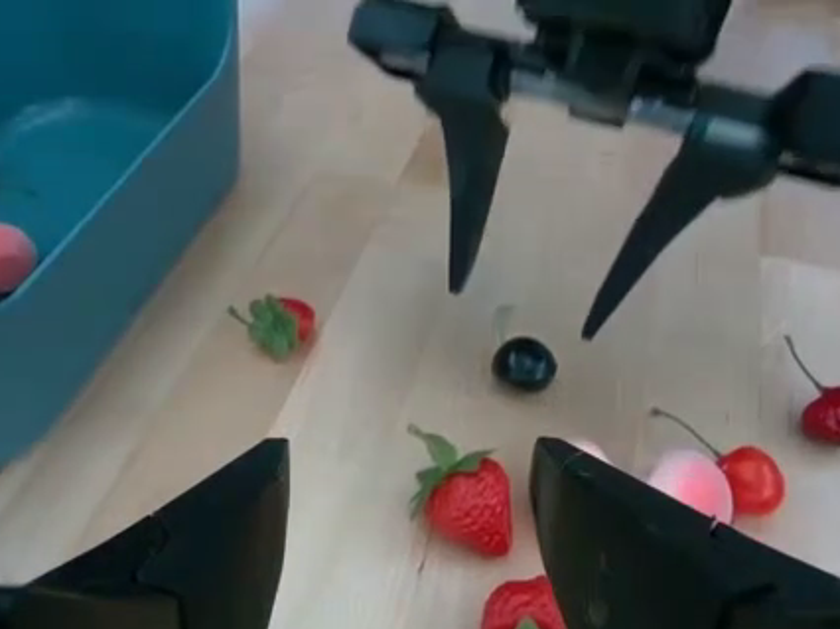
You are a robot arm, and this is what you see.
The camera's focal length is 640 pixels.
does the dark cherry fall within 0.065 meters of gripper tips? nope
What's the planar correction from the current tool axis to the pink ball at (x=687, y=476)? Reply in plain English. Jog 0.102 meters right and 0.054 meters down.
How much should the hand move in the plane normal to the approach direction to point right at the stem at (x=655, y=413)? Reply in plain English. It's 0.115 meters right and 0.055 meters down.
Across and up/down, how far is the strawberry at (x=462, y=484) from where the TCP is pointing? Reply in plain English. Translate 0.027 meters right and 0.058 meters down.
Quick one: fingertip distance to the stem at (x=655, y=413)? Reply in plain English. 0.192 meters from the fingertips.
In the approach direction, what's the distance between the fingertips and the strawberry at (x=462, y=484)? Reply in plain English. It's 0.093 meters.
